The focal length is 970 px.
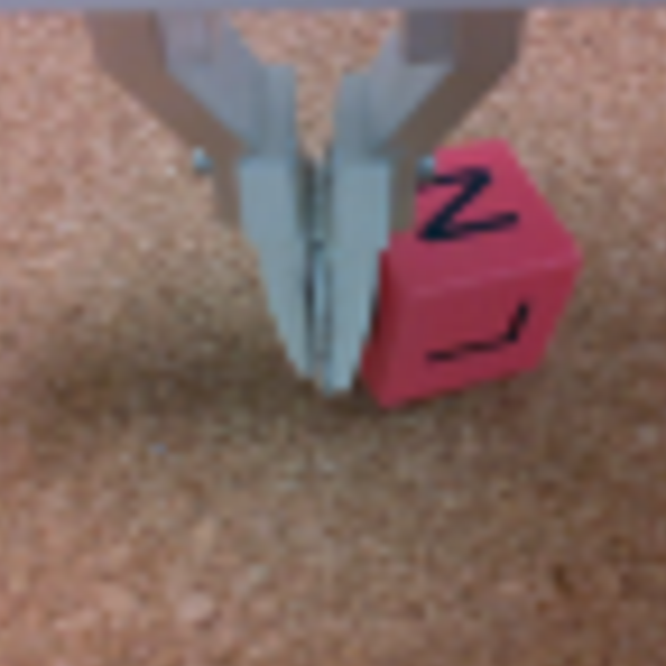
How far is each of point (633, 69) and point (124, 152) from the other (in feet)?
0.43

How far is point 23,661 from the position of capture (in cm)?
16.6

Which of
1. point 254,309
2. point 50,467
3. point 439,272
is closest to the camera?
point 439,272

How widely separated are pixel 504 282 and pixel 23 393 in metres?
0.10

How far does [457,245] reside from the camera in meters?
0.17

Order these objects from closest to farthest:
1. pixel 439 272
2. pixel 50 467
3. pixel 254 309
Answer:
pixel 439 272, pixel 50 467, pixel 254 309

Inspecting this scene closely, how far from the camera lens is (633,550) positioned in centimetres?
17.6

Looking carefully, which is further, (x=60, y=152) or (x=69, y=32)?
(x=69, y=32)

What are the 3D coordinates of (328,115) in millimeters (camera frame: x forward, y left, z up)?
(243, 1, 55)

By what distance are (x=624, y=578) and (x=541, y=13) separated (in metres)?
0.16

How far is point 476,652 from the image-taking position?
166 millimetres

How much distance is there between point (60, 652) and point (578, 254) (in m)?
0.11

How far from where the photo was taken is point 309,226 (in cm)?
16.3

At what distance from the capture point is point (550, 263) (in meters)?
0.17

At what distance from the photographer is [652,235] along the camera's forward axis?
219 millimetres

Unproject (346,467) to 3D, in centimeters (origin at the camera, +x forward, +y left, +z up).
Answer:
(18.7, -0.3, -2.6)

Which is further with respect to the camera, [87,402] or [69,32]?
[69,32]

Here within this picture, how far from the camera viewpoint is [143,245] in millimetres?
219

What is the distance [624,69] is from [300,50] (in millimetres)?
84

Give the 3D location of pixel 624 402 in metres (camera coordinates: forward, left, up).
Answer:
(0.194, -0.058, -0.014)

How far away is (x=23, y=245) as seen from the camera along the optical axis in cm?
22.0

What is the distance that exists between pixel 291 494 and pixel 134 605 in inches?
1.34
